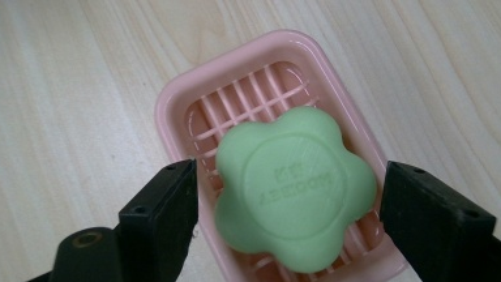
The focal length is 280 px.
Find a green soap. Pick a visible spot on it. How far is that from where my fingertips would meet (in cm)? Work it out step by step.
Where the fingertips would meet: pixel (284, 173), depth ≈ 11.2 cm
Green soap: pixel (299, 192), depth ≈ 10.4 cm
Forward = object depth − fingertip depth = 10.4 − 11.2 = -0.8 cm
Right of the fingertips ≈ 0.5 cm
Down from the fingertips ≈ 0.7 cm
Straight-line distance = √(forward² + right² + down²) = √((-0.8)² + 0.5² + 0.7²) = 1.2 cm
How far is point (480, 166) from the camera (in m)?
0.155
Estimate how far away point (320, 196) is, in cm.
10.3
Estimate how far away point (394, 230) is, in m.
0.090
